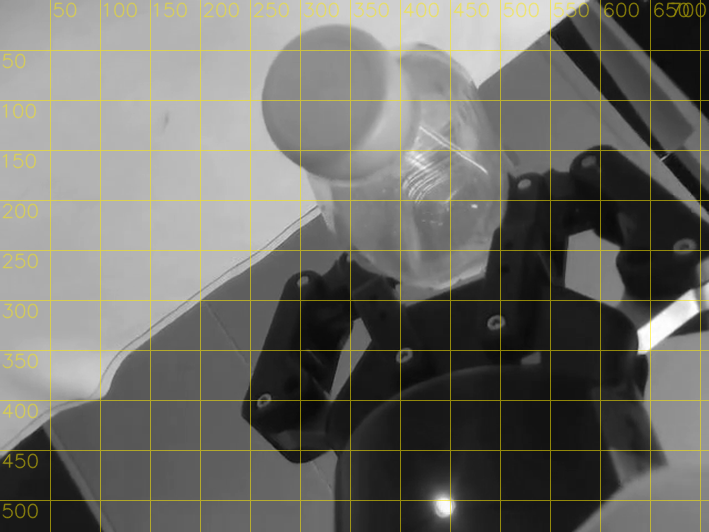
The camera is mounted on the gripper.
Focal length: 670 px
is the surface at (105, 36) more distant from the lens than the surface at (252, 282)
No.
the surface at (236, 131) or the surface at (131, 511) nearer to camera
The surface at (236, 131).
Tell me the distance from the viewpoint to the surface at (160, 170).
~0.41 metres.
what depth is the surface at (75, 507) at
~1.36 metres.
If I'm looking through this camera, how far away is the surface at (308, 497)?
~1.27 metres.
